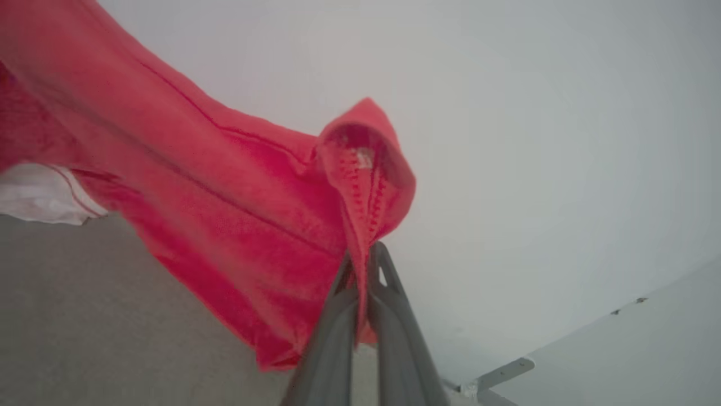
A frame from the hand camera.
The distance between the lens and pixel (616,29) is 22 cm.
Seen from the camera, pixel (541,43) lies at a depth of 22 cm.
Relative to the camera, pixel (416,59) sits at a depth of 24 cm.
